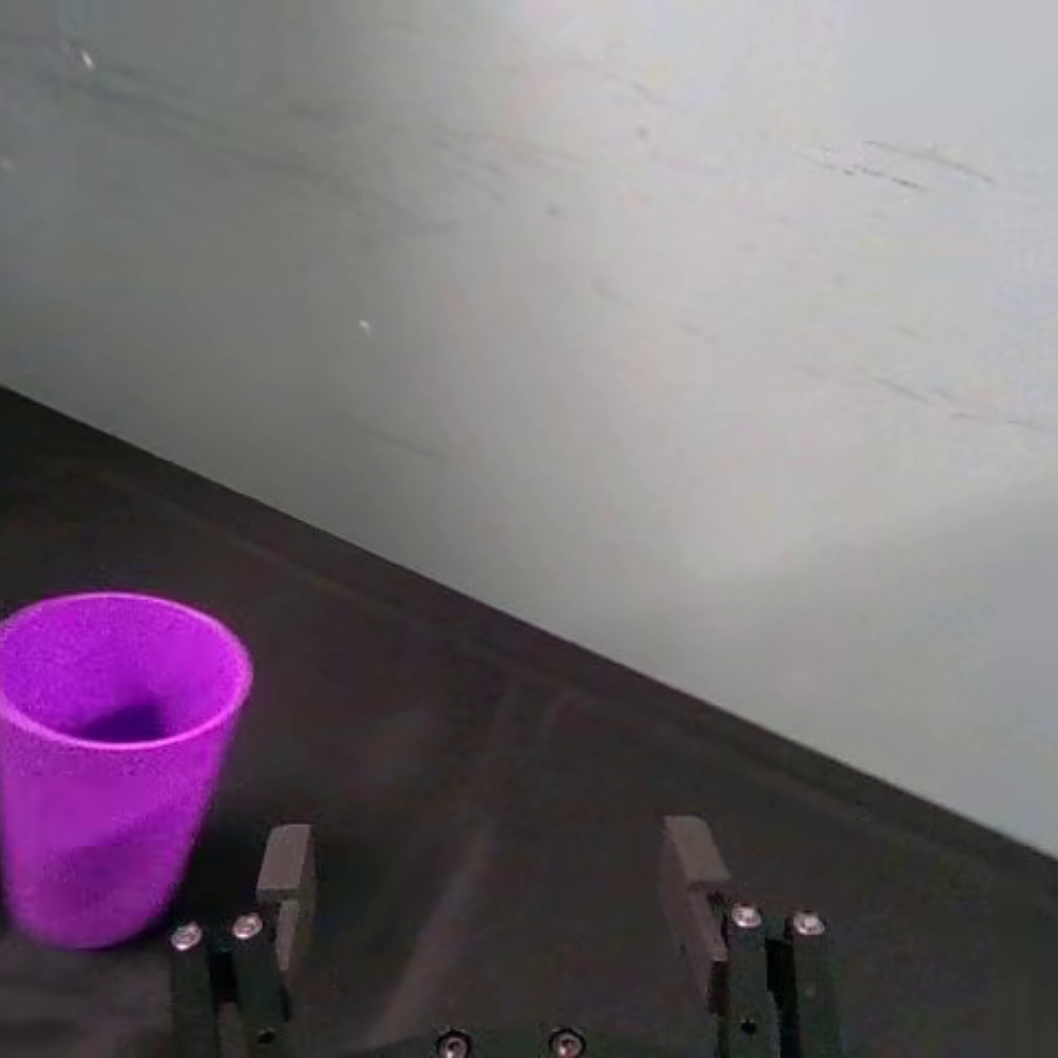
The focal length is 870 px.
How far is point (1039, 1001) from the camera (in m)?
0.324
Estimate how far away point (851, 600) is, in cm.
67.4
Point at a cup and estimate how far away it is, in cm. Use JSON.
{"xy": [113, 693], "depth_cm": 25.3}
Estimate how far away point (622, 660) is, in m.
0.764
